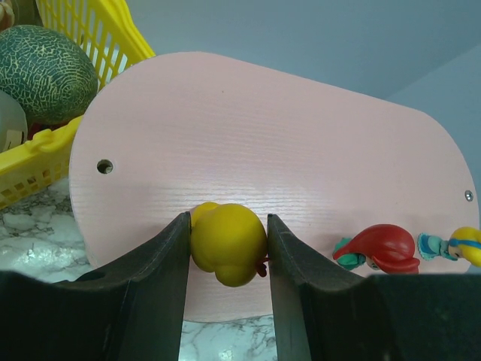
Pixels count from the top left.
Imagine the robot picked up the small yellow duck toy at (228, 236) and placed it at the red-haired figurine. Would it have moved the object closer to the camera or farther from the camera?
Answer:
Farther.
Does the red-haired figurine have a width larger than 41 millimeters?
Answer:
No.
is the small yellow duck toy left or right of the red-haired figurine in this picture?
Answer:
Left.
